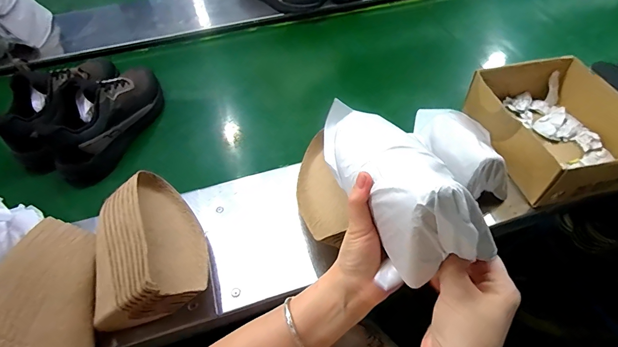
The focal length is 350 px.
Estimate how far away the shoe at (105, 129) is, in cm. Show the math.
Edges: (150, 68), (61, 175)
Physical size across the view ≈ 28.5 cm
Size in the image = √((150 − 61)² + (175 − 68)²) = 139 px
Depth = focal length × physical size / size in the image = 350 × 28.5 / 139 = 71.8 cm
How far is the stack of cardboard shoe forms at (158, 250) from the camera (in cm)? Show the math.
Edges: (140, 170), (140, 325)
Physical size across the view ≈ 21.7 cm
Size in the image = 325 − 170 = 155 px
Depth = focal length × physical size / size in the image = 350 × 21.7 / 155 = 49.0 cm
